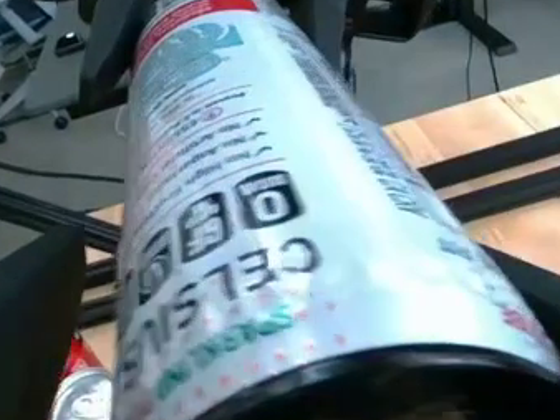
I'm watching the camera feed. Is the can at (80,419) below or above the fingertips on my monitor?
The can at (80,419) appears below the fingertips in the image.
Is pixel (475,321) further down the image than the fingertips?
Yes.
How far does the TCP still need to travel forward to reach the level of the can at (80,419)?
It's 16.4 centimeters.
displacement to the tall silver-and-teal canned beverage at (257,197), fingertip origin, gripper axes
The fingertips need to go 0.5 centimeters left, 2.5 centimeters up and 3.2 centimeters back.
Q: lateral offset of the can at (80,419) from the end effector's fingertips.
Estimate: 9.7 centimeters left.
